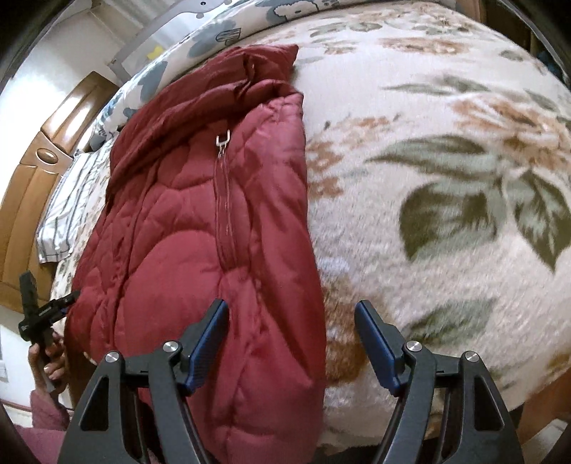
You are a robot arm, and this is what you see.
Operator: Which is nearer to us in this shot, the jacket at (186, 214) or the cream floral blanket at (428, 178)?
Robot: The cream floral blanket sits closer.
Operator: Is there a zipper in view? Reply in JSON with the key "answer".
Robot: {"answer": "yes"}
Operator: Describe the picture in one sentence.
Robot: A dark red garment is spread out on a bed with a cream floral cover, with black gripper fingers at the bottom of the view and another gripper holding the garment at the left.
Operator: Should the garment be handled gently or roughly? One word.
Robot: Gently
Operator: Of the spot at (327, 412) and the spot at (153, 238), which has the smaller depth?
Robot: The spot at (327, 412), it seems.
